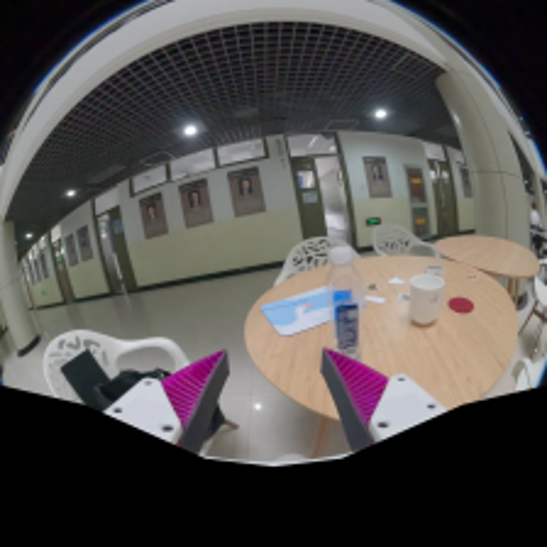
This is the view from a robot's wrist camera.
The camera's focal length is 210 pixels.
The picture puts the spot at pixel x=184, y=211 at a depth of 3.81 meters.
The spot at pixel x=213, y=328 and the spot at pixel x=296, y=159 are 3.35 meters apart.
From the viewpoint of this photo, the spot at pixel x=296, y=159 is 3.72 meters away.
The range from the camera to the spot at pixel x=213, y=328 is 2.28 meters.
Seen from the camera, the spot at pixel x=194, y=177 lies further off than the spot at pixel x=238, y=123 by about 1.05 meters.
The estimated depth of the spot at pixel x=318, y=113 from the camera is 2.58 meters.
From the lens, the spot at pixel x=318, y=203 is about 3.99 meters away.
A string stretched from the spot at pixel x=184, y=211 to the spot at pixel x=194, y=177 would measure 0.70 meters.
